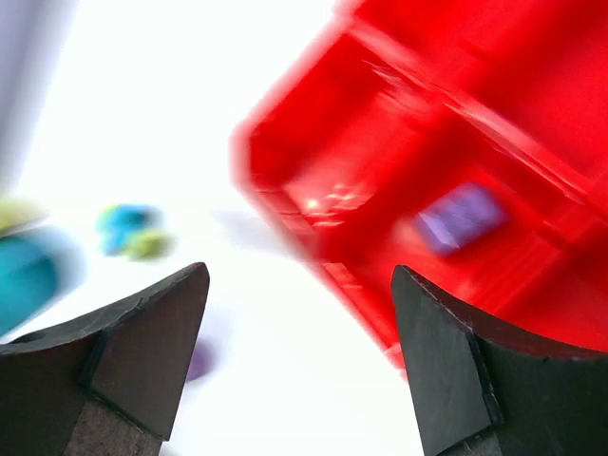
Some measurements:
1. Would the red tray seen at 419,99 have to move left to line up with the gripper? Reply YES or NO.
YES
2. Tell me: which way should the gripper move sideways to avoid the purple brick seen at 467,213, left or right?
left
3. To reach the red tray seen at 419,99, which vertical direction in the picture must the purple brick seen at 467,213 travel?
up
